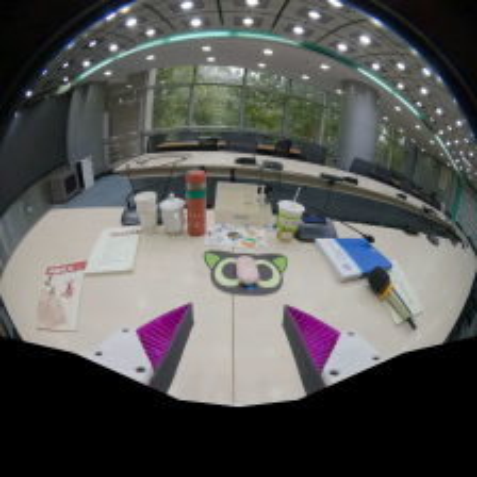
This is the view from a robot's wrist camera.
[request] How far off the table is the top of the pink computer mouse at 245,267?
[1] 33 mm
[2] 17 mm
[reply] 1
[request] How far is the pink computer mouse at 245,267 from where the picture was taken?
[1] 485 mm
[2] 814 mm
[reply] 1
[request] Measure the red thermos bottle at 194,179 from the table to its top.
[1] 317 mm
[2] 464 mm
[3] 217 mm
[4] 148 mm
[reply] 3
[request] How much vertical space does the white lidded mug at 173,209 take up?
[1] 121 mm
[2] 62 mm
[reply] 1
